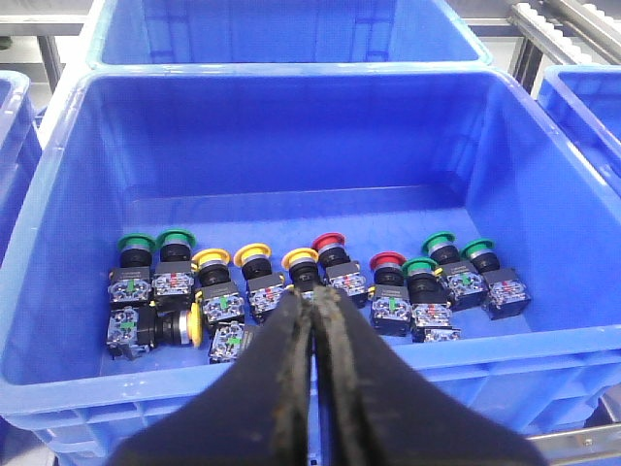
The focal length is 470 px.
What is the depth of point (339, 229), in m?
0.544
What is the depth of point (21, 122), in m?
0.405
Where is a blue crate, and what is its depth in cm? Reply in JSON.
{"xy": [363, 33], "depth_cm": 79.1}
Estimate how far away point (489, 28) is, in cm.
115.5
